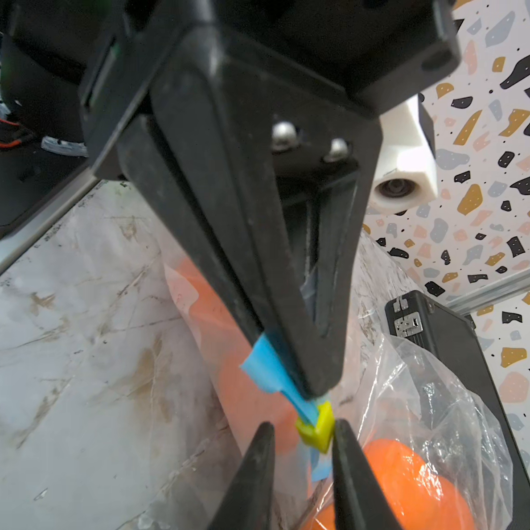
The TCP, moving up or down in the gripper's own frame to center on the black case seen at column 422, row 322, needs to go 17.2 cm down.
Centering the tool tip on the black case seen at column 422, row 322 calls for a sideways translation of 16.6 cm to the right.
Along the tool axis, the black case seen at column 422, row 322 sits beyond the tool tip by 29.0 cm.
